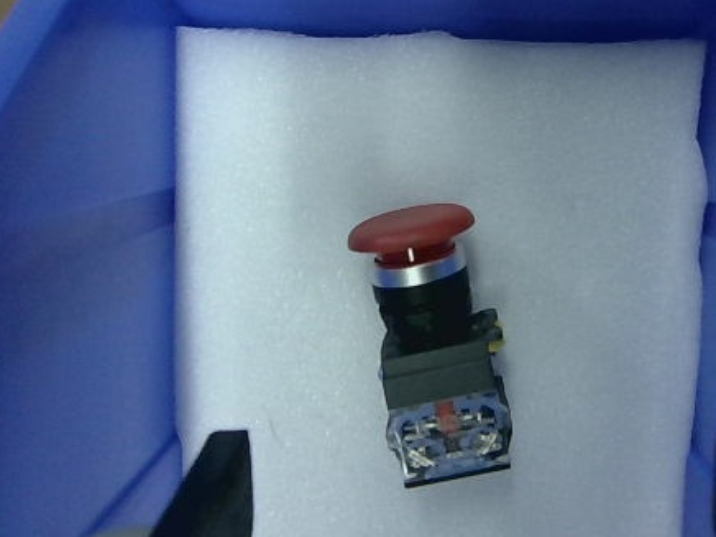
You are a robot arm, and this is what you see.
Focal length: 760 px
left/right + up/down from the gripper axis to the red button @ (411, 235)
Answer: Shift 0.02 meters to the left and 0.03 meters up.
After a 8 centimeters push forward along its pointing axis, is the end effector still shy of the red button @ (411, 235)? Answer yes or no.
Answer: No.
